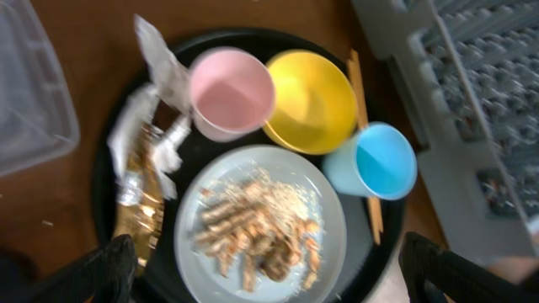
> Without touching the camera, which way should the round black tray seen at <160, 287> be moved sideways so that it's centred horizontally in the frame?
Right
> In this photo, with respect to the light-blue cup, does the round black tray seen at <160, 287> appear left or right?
Left
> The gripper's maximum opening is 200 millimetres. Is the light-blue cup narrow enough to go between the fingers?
Yes
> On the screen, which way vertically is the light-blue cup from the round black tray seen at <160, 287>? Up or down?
Up
